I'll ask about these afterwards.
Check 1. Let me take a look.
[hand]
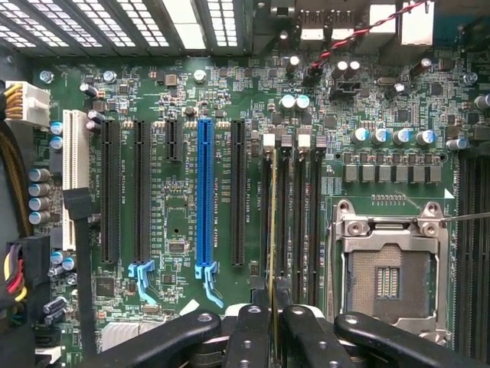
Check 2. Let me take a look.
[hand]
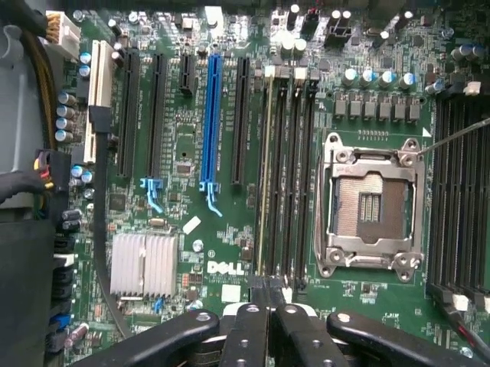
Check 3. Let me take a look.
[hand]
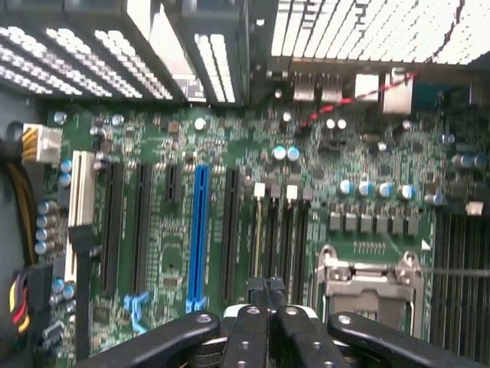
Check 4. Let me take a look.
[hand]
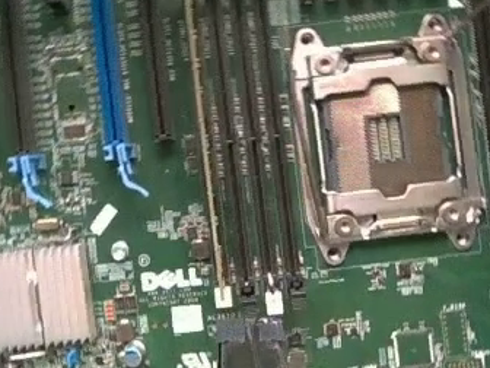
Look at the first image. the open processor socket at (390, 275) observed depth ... 7 inches
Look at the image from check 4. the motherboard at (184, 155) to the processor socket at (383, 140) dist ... 3 inches
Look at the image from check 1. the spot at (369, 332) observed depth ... 4 inches
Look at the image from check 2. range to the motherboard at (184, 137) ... 9 inches
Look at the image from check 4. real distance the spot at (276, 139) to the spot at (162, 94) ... 2 inches
